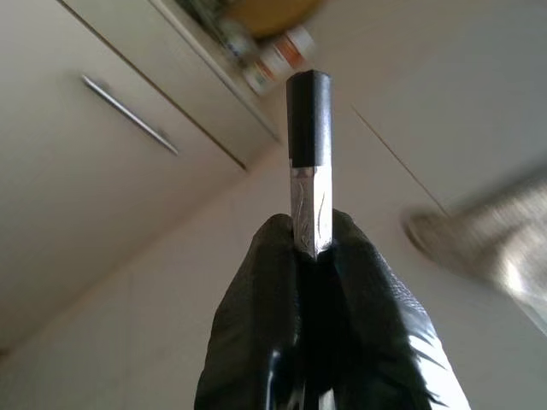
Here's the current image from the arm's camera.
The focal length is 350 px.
* **direct distance the slim knife-like utensil @ (309, 163)–pixel (167, 128):** 48.4cm
* **dist pixel (32, 332) to pixel (222, 306):** 104.3cm
* **the slim knife-like utensil @ (309, 163) range from camera:** 7.2cm
* **pixel (137, 17) camera distance:** 41.1cm
* **pixel (222, 306) depth:** 6.4cm
* **lens-to-pixel (455, 386) distance:** 5.5cm
